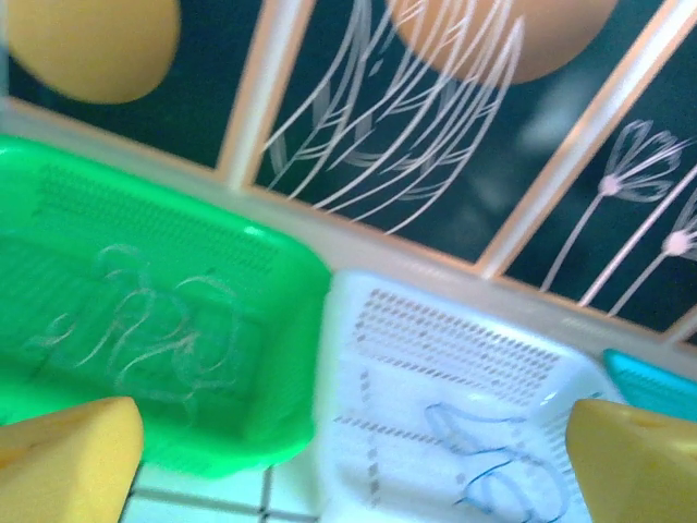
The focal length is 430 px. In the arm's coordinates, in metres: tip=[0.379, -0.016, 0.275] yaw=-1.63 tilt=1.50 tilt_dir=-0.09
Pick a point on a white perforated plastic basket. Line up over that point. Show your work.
White perforated plastic basket: at (457, 327)
Going straight down, the gripper lands: below the image
Offset right in the image ~ 0.209 m
Offset up in the image ~ 0.325 m
Image right, in the arm's axes = (cos(yaw), sin(yaw)) = (cos(-1.63), sin(-1.63)) = (-0.059, -0.998)
Image up, in the arm's axes = (-sin(yaw), cos(yaw)) = (0.998, -0.059)
Move = offset right * image right + offset up * image up = 0.209 * (-0.059, -0.998) + 0.325 * (0.998, -0.059) = (0.312, -0.228) m
New position = tip + move = (0.379, -0.016) + (0.312, -0.228) = (0.691, -0.244) m
Length of the move = sqrt(0.312**2 + (-0.228)**2) = 0.386 m
Lined up to begin with (within 0.02 m)? 0.386 >= 0.02, so no
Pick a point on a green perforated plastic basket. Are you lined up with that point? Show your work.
Green perforated plastic basket: at (293, 327)
Going straight down, the gripper lands: below the image
Offset right in the image ~ 0.027 m
Offset up in the image ~ 0.273 m
Image right, in the arm's axes = (cos(yaw), sin(yaw)) = (cos(-1.63), sin(-1.63)) = (-0.059, -0.998)
Image up, in the arm's axes = (-sin(yaw), cos(yaw)) = (0.998, -0.059)
Move = offset right * image right + offset up * image up = 0.027 * (-0.059, -0.998) + 0.273 * (0.998, -0.059) = (0.271, -0.043) m
New position = tip + move = (0.379, -0.016) + (0.271, -0.043) = (0.650, -0.059) m
Length of the move = sqrt(0.271**2 + (-0.043)**2) = 0.274 m
Lined up (within 0.02 m)? 0.274 >= 0.02, so no
